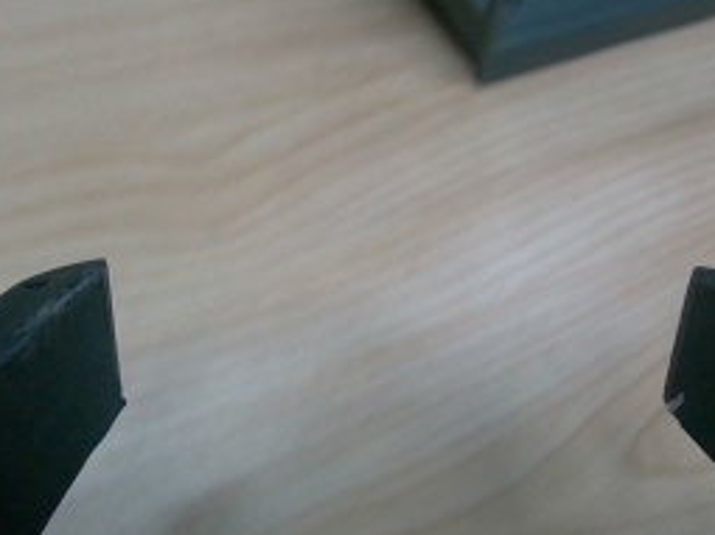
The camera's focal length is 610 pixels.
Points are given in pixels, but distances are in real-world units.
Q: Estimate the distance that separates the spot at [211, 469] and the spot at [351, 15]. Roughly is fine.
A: 17 cm
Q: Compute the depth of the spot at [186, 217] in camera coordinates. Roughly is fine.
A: 16 cm
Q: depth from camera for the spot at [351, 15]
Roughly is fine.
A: 22 cm
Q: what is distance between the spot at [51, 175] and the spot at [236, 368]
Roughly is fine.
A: 8 cm
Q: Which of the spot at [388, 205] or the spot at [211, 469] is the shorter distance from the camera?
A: the spot at [211, 469]
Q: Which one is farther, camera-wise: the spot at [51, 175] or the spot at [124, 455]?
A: the spot at [51, 175]
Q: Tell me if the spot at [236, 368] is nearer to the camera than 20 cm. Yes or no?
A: yes
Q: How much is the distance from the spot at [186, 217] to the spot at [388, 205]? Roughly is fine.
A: 5 cm
